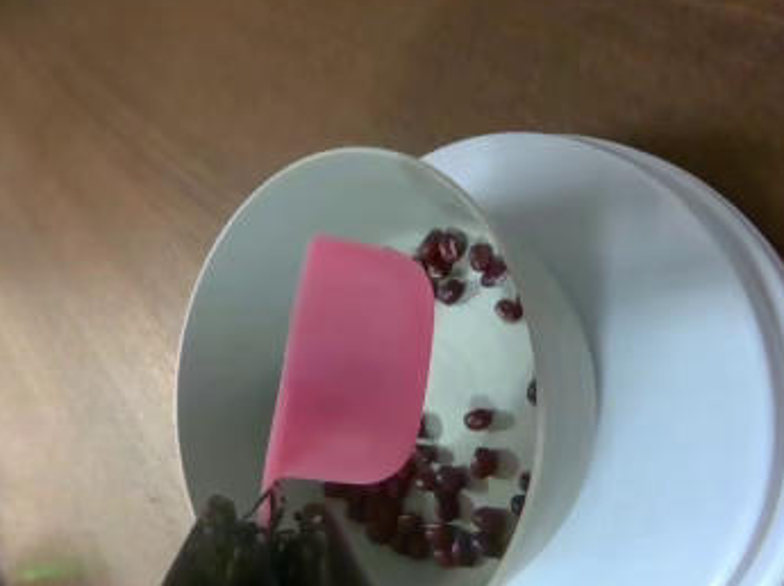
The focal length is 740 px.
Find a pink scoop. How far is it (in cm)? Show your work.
Location: (362, 328)
Edges: (336, 479), (378, 246)
Apparent size = √((378 - 336)² + (479 - 246)²) = 237 px
True size ≈ 4.6 cm
Distance = focal length × true size / apparent size = 740 × 4.6 / 237 = 14.4 cm
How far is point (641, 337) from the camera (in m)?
0.166
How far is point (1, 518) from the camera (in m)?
0.514
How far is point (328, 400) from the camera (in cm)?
13.9
